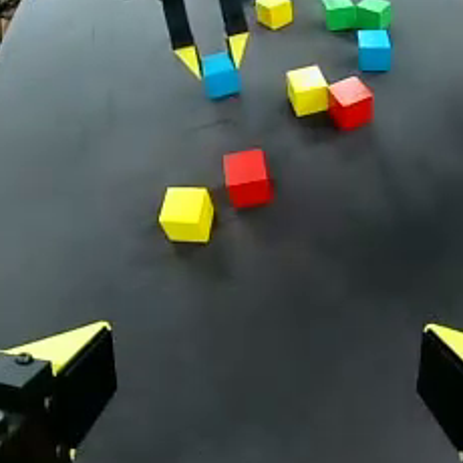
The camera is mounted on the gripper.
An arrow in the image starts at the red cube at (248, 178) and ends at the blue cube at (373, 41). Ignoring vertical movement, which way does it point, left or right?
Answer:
Right
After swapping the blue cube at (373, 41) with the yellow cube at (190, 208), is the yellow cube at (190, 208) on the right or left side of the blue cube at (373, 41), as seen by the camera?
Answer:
Right
